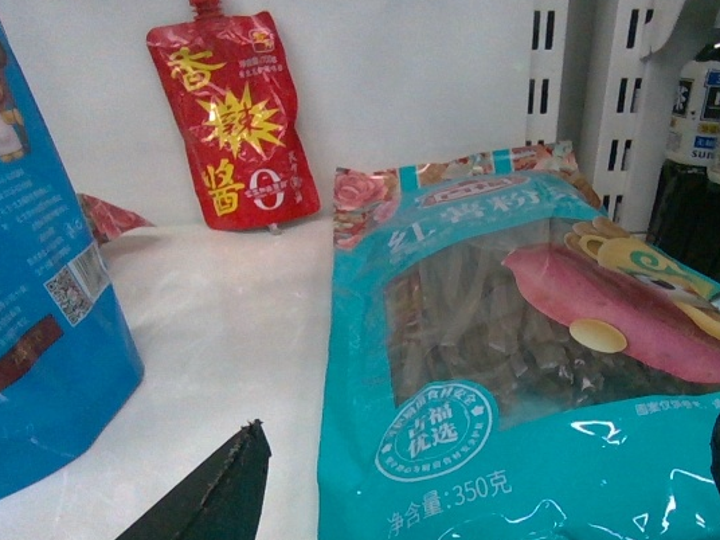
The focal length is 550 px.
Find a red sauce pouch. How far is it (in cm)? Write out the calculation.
Location: (231, 117)
Edge pixels: (179, 127), (294, 89)
Span in pixels = √((294 − 179)² + (127 − 89)²) = 121 px
Real span ≈ 9.0 cm
Distance from the camera = focal length × real span ÷ span in pixels = 550 × 9.0 ÷ 121 = 40.9 cm
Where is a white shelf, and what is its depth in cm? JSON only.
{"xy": [226, 339], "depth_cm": 29.5}
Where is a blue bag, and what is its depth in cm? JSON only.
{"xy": [50, 273], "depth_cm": 21.3}
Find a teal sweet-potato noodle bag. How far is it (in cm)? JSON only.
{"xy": [559, 394], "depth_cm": 17.9}
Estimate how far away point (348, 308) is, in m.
0.28
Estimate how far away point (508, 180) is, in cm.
37.4
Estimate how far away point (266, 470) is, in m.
0.10
